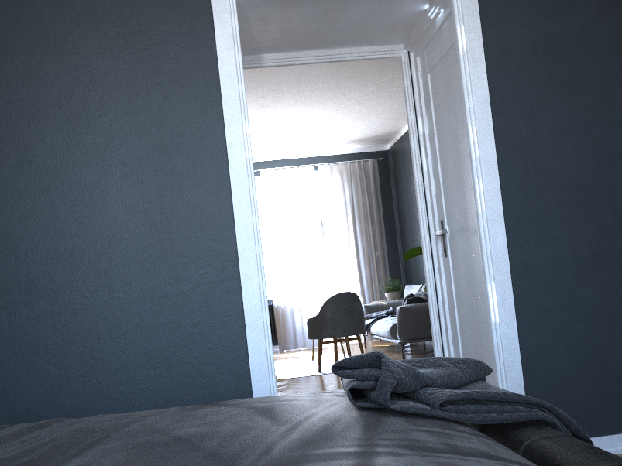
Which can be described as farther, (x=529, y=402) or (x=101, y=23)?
(x=101, y=23)

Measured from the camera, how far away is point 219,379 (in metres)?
2.87

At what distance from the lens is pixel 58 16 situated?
2950mm

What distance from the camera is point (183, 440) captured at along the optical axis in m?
1.18

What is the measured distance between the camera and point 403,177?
1012 centimetres

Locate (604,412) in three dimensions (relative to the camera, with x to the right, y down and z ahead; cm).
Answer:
(130, 80, 303)

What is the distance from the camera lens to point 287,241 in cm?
1049

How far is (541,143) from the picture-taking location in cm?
312

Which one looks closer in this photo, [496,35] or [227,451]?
[227,451]

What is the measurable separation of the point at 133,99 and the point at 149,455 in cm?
212

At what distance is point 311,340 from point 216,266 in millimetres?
7552

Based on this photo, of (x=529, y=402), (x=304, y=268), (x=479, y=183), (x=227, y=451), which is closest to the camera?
(x=227, y=451)

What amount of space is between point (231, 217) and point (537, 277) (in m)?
1.38

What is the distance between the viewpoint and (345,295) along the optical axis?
699cm

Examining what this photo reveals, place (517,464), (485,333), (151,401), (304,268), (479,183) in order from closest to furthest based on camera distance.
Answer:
(517,464), (151,401), (479,183), (485,333), (304,268)

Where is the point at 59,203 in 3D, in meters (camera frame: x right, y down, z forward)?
(-1.05, -0.12, 2.87)

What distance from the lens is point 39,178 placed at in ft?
9.44

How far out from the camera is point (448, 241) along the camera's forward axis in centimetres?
378

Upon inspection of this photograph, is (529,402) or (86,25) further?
(86,25)

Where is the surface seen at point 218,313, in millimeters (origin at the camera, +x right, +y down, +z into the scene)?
(-394, 344, 2898)

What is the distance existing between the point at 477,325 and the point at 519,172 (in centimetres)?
82

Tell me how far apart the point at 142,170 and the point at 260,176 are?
7903mm

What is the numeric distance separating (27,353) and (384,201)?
333 inches
